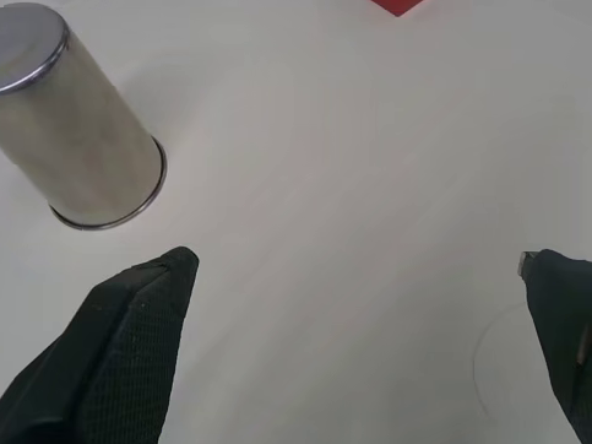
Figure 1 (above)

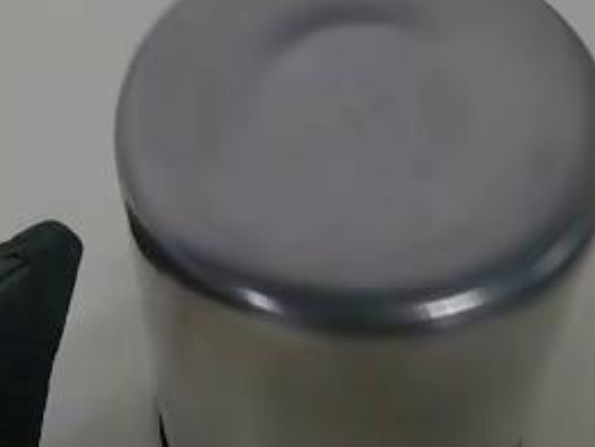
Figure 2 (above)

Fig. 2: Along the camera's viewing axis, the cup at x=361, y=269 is 0.075 m out.
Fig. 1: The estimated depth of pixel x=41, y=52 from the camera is 0.171 m.
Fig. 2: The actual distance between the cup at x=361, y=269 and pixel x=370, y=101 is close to 0.018 m.
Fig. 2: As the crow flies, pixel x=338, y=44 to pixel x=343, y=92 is 0.006 m.
